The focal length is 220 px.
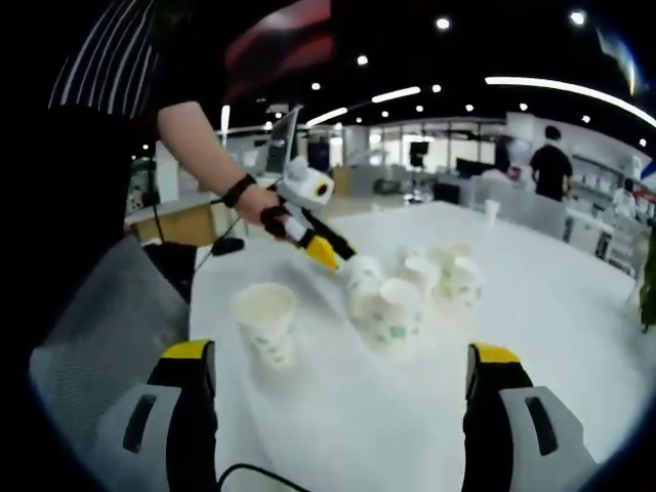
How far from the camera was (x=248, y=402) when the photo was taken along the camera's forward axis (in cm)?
17.5

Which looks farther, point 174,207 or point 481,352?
point 174,207

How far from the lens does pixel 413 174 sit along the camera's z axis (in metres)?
4.736

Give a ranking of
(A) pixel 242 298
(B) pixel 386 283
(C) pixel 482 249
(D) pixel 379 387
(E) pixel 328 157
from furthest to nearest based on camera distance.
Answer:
(E) pixel 328 157
(C) pixel 482 249
(B) pixel 386 283
(A) pixel 242 298
(D) pixel 379 387

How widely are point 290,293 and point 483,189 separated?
2146 millimetres

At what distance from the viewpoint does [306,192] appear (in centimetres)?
33.4

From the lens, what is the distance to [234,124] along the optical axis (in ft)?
14.773

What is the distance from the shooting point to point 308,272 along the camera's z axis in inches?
17.47

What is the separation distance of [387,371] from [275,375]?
0.130 metres

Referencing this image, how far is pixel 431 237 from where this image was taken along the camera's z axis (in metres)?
0.612

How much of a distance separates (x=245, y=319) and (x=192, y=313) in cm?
20.5

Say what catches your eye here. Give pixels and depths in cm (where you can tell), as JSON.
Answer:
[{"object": "small cup", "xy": [492, 210], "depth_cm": 75.6}, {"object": "lone upright cup", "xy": [264, 323], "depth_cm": 19.2}, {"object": "grey chair", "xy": [92, 318]}]

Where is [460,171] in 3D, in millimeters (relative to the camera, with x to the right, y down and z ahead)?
(2693, -1730, 4083)

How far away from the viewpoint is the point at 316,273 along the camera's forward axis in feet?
1.442

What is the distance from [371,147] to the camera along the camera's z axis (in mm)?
5206

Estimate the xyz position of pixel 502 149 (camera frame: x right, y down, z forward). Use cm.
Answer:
(211.3, -130.1, 200.3)

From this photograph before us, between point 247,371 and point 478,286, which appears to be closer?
point 247,371

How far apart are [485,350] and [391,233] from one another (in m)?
0.580
